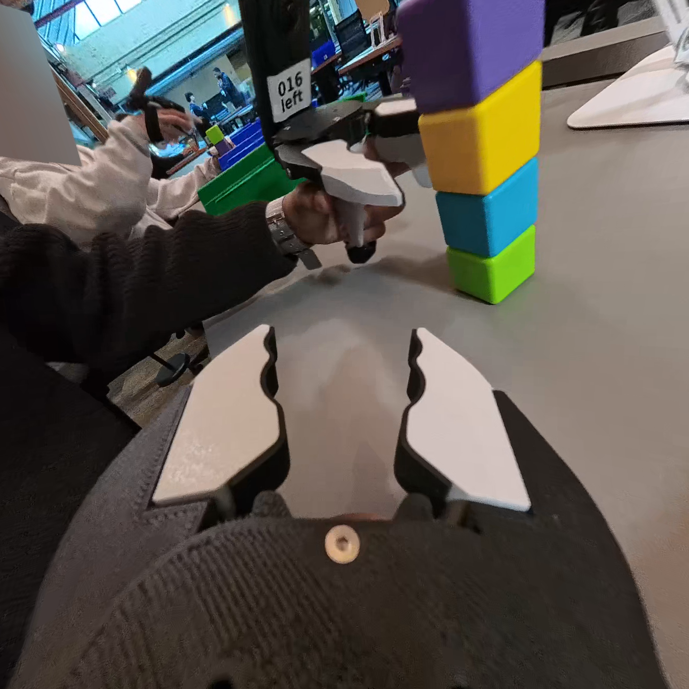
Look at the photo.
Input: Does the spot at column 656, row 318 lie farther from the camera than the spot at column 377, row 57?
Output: no
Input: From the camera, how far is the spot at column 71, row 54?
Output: 4537 mm
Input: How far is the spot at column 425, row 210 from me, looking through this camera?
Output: 342 mm
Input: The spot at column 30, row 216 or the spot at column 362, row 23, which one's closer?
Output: the spot at column 30, row 216
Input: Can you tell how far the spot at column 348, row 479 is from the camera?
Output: 178 mm
